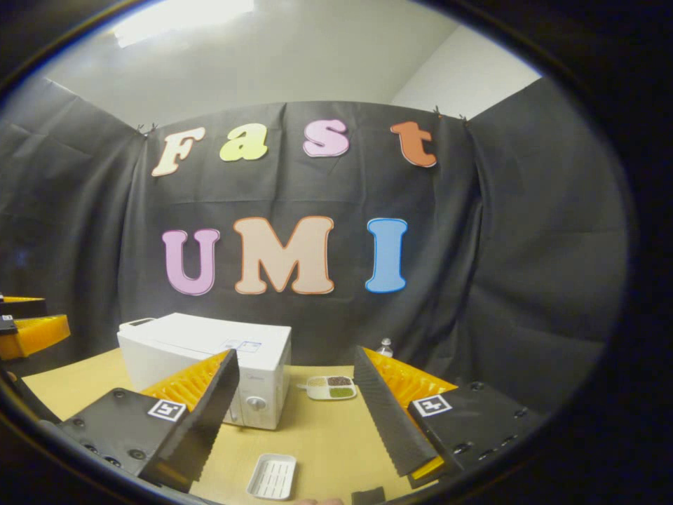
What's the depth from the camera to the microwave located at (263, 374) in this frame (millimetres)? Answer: Its depth is about 359 mm.
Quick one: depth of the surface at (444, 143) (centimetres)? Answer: 88 cm from the camera.
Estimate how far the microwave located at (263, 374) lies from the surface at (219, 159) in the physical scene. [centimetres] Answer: Straight line: 94 cm.
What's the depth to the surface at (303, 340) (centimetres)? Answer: Its depth is about 80 cm.
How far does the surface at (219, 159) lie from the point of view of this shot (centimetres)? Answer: About 81 cm from the camera.
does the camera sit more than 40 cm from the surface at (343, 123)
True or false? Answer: true
